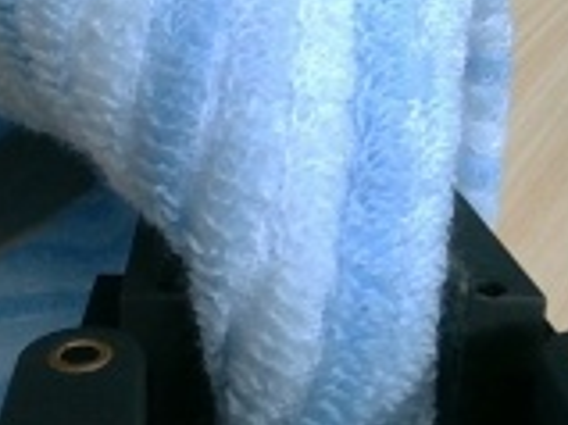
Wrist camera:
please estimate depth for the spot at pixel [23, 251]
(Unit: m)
0.178 meters

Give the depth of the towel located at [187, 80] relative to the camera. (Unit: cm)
7.6 centimeters

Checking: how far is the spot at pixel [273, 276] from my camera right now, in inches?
2.9 inches

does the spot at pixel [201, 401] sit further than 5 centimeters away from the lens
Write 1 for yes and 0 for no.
1

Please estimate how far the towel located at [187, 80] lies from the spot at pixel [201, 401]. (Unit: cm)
3.2 centimeters

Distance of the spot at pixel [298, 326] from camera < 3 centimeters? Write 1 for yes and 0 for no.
0

